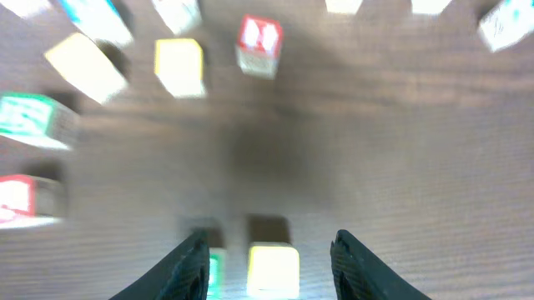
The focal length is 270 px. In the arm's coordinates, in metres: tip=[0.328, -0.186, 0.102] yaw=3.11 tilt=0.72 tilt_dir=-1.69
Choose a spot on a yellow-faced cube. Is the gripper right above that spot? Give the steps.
Yellow-faced cube: pixel (273, 268)
Where the gripper would land: (255, 233)
Offset right in the image ≈ 0.011 m
Offset up in the image ≈ -0.021 m
Image right, in the arm's axes = (cos(yaw), sin(yaw)) = (cos(3.11), sin(3.11)) = (-1.000, 0.032)
Image up, in the arm's axes = (-sin(yaw), cos(yaw)) = (-0.032, -1.000)
Move = offset right * image right + offset up * image up = 0.011 * (-1.000, 0.032) + (-0.021) * (-0.032, -1.000) = (-0.010, 0.021) m
Target = tip + move = (0.328, -0.186) + (-0.010, 0.021) = (0.318, -0.165) m
Length of the move = sqrt((-0.010)^2 + 0.021^2) = 0.023 m
Lined up (within 0.02 m)? 0.023 >= 0.02, so no
